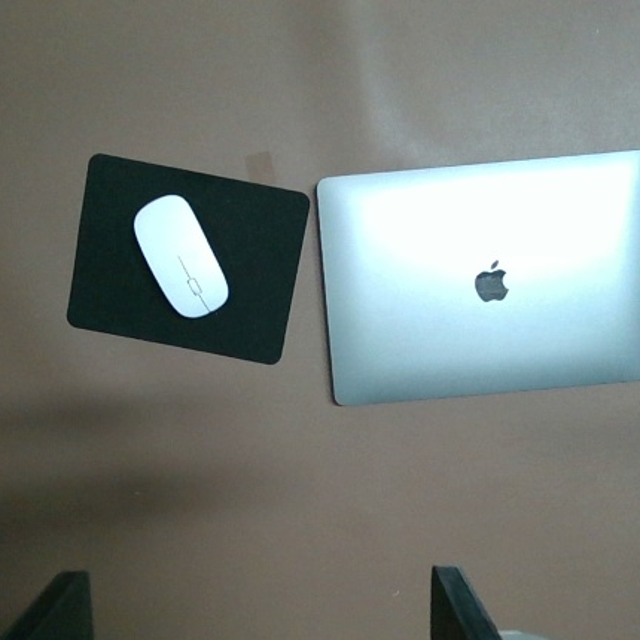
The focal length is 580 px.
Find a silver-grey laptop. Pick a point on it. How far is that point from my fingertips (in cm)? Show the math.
Where the fingertips would meet: at (264, 581), depth ≈ 16.4 cm
Silver-grey laptop: at (485, 279), depth ≈ 53.0 cm
Ahead = object depth - fingertip depth = 53.0 - 16.4 = 36.6 cm
Right of the fingertips ≈ 18.1 cm
Down from the fingertips ≈ -14.0 cm
Total distance = √(ahead² + right² + down²) = √(36.6² + 18.1² + (-14.0)²) = 43.2 cm
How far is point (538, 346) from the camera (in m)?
0.54
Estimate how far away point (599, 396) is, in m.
0.55
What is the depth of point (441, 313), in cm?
53.5
